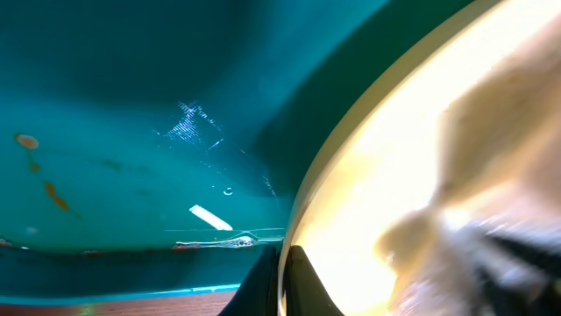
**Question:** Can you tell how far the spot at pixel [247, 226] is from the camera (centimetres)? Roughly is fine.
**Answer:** 11 cm

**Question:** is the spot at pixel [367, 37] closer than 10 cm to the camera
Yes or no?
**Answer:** yes

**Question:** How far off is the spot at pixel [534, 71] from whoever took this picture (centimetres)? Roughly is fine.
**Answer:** 8 cm

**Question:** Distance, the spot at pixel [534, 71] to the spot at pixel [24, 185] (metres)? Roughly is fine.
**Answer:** 0.16 m

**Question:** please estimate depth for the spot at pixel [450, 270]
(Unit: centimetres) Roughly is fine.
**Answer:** 13 cm

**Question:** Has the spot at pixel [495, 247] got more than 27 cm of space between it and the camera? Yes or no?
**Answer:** no

